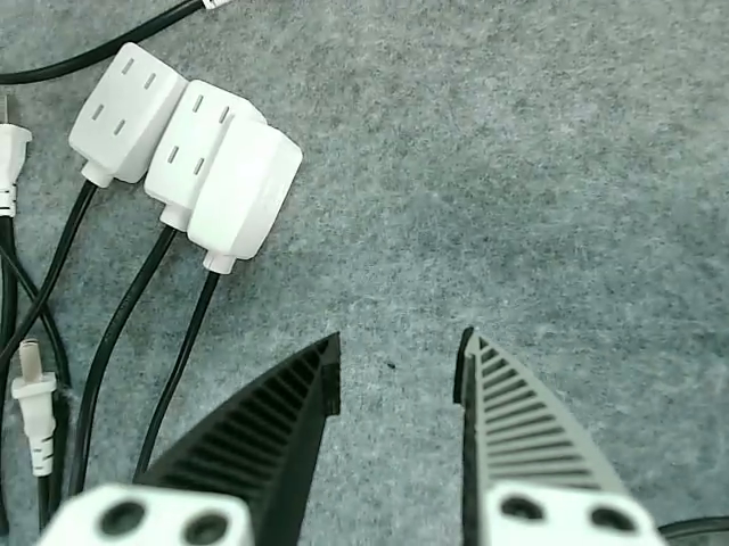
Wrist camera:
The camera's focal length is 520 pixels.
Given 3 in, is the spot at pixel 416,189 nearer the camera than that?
No.
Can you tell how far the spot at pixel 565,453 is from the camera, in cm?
Somewhere near 8.7 cm.
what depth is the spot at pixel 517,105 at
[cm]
19.6 cm, roughly.
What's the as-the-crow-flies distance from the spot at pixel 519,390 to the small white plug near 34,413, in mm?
Around 177 mm.
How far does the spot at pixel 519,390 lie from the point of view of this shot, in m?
The spot at pixel 519,390 sits about 0.106 m away.
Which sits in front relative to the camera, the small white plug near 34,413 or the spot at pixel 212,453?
The spot at pixel 212,453, by the look of it.
